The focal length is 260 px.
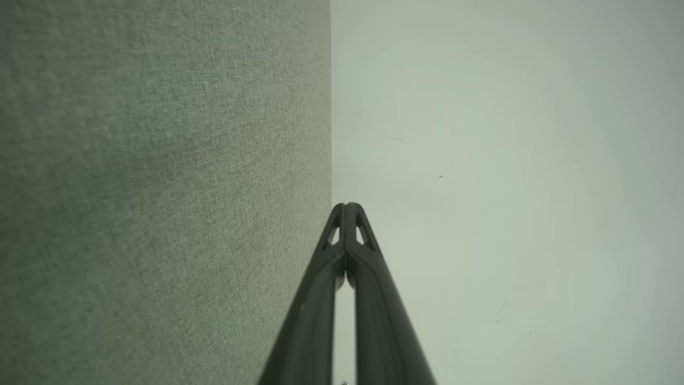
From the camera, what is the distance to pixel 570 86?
0.380 metres

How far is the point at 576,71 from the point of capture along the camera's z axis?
14.72 inches

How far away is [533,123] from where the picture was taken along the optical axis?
41.1 centimetres

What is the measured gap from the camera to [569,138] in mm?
402

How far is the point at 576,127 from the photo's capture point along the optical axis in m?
0.394

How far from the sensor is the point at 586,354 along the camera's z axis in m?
0.516
